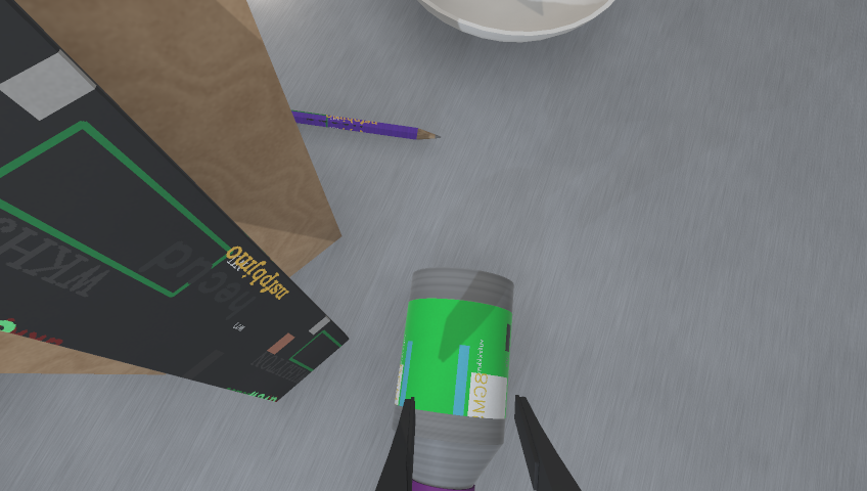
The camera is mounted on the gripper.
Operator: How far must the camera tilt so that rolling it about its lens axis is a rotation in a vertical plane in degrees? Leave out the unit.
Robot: 73
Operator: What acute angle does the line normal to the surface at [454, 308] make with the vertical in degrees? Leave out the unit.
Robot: 12
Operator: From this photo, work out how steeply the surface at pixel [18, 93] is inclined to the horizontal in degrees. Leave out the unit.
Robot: 79
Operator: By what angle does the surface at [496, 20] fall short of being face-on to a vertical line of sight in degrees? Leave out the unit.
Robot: 2
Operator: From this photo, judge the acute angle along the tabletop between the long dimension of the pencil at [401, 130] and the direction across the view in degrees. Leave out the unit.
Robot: 7
